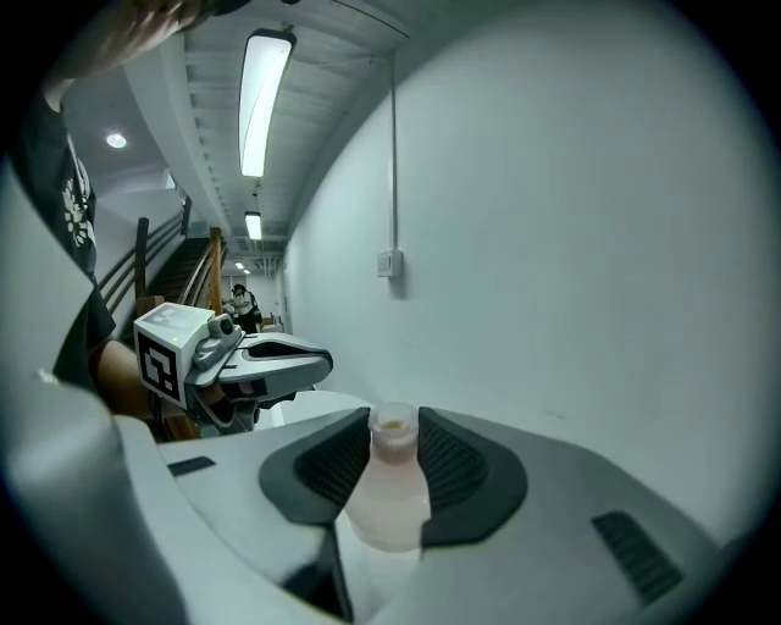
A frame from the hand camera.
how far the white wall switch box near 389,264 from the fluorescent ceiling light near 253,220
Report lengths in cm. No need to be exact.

Approx. 263 cm.

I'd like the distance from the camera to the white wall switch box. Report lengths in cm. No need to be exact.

Approx. 59 cm.

